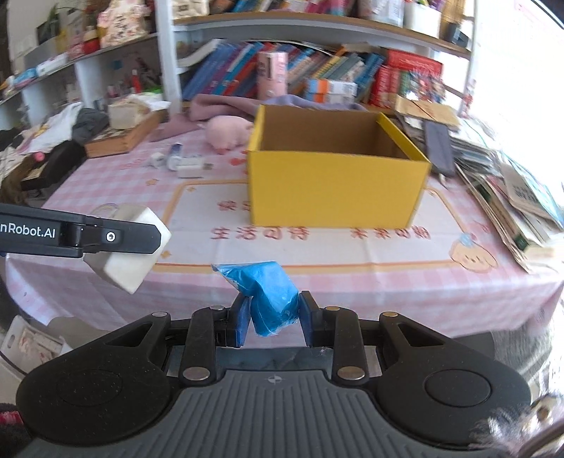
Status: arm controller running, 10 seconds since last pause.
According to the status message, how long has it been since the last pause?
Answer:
It has been 10 seconds since the last pause.
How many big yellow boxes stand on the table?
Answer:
One
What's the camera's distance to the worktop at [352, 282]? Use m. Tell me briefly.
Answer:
Roughly 0.310m.
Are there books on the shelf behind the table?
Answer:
Yes, there are.
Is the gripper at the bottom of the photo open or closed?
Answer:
The gripper is closed around an object.
